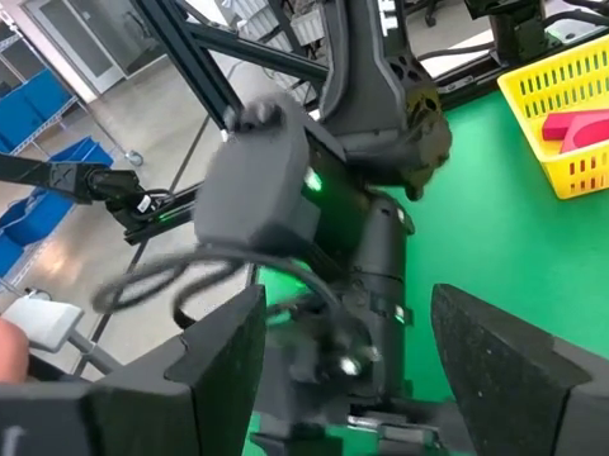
Input: Which has the larger depth value, point 95,76 or point 407,275? Use a full sentence.
Output: Between point 407,275 and point 95,76, the one that lies farther from the camera is point 95,76.
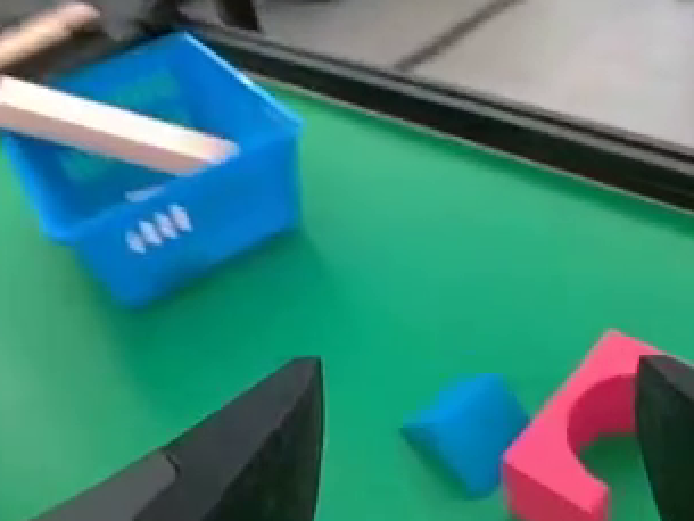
Input: Which has the larger depth value, the blue block at pixel 467,428 or point 201,103? Use a full sentence.
Output: Between point 201,103 and the blue block at pixel 467,428, the one that lies farther from the camera is point 201,103.
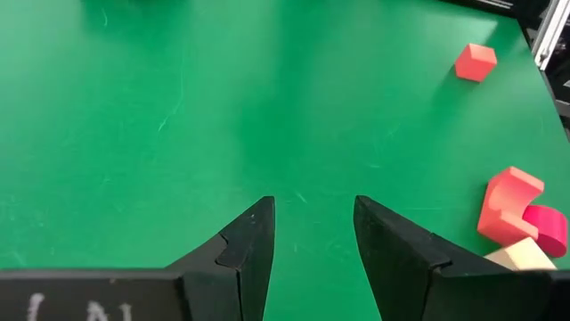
Input: Which has the larger depth value, the tan bar at pixel 521,257 or the pink-red blocks at pixel 508,205? Use a full sentence.
Output: Between the pink-red blocks at pixel 508,205 and the tan bar at pixel 521,257, the one that lies farther from the camera is the pink-red blocks.
